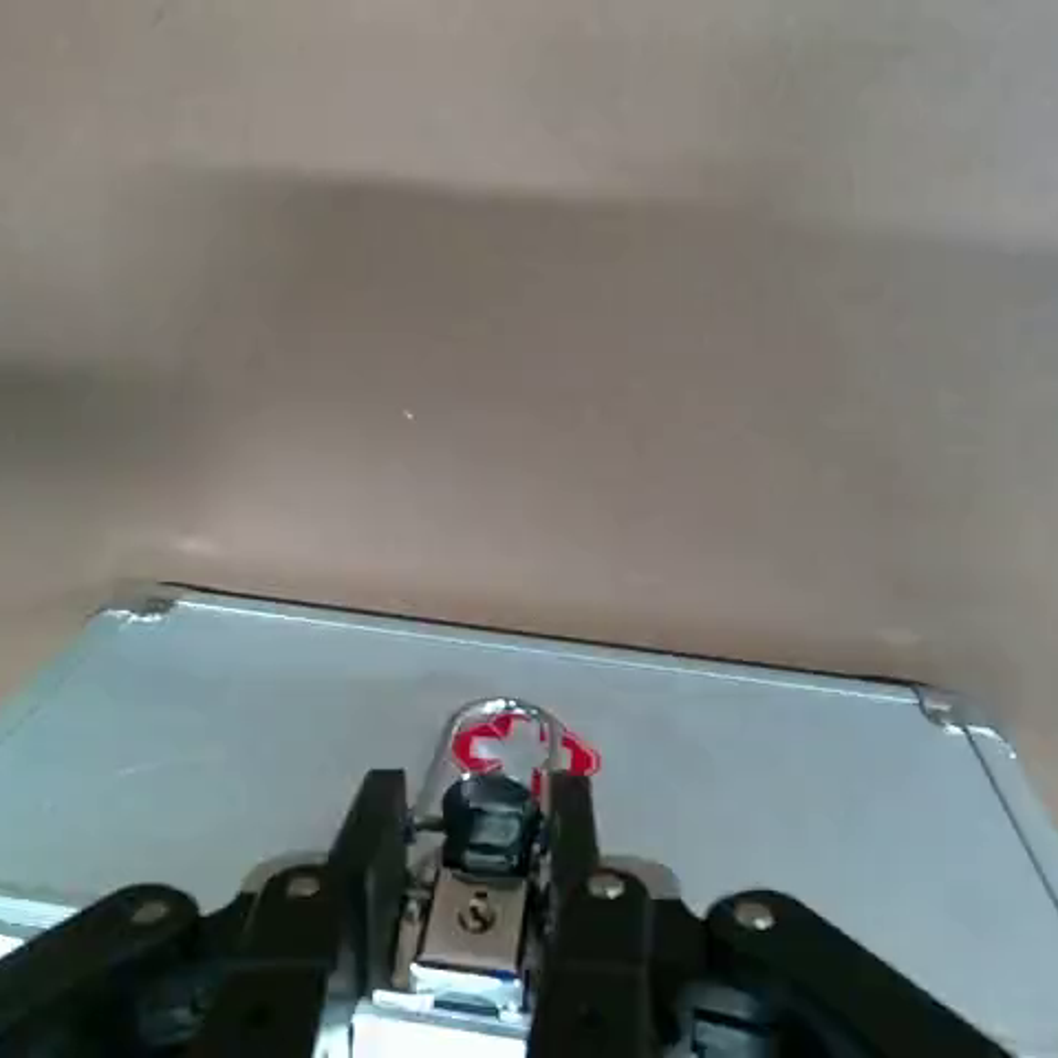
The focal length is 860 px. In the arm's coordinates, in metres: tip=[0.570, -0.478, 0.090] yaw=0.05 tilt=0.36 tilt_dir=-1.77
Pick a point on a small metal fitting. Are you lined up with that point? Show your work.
Small metal fitting: at (479, 924)
Where the gripper would land: (481, 818)
Offset right in the image ≈ 0.003 m
Offset up in the image ≈ 0.000 m
Image right, in the arm's axes = (cos(yaw), sin(yaw)) = (cos(0.05), sin(0.05)) = (0.999, 0.050)
Image up, in the arm's axes = (-sin(yaw), cos(yaw)) = (-0.050, 0.999)
Move = offset right × image right + offset up × image up = 0.003 × (0.999, 0.050) + 0.000 × (-0.050, 0.999) = (0.003, 0.000) m
Target = tip + move = (0.570, -0.478) + (0.003, 0.000) = (0.573, -0.478) m
Length of the move = √(0.003² + 0.000²) = 0.003 m
Lined up (within 0.02 m)? 0.003 < 0.02, so yes
